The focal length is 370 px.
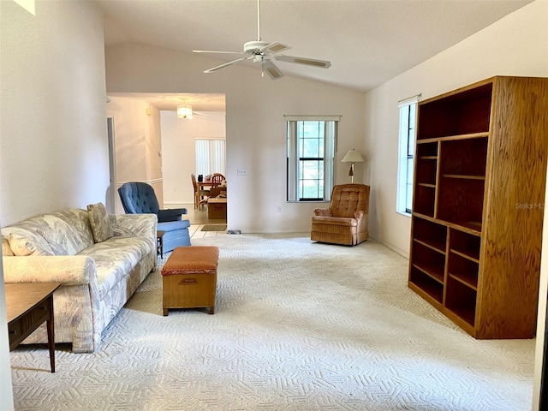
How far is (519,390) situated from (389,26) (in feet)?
10.6

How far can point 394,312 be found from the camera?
10.4ft

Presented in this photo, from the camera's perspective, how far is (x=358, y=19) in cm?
363

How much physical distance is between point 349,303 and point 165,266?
1.67 m

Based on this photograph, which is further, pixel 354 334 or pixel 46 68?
pixel 46 68

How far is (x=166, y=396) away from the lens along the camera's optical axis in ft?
6.66

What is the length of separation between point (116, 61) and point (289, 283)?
15.7 ft

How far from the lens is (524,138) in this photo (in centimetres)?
256

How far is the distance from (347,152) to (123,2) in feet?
13.4

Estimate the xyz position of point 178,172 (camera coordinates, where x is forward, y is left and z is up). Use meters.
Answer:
(11.91, 3.09, 1.07)

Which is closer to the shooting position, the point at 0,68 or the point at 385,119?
the point at 0,68

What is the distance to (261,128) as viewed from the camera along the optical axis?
6551 millimetres

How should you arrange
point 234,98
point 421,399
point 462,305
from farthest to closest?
1. point 234,98
2. point 462,305
3. point 421,399

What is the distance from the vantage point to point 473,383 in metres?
2.16

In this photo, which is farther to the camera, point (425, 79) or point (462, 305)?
point (425, 79)

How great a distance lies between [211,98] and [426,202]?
4.84 meters

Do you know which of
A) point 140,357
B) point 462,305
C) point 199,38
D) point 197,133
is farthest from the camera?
point 197,133

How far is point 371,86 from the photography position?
6.09 m

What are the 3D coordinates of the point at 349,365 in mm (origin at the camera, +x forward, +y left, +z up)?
(2363, -487, -1026)

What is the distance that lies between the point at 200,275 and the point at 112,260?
77 centimetres

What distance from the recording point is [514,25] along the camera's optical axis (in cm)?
298

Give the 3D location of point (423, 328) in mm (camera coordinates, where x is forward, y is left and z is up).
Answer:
(2877, -1169, -961)

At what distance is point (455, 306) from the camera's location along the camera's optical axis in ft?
10.3
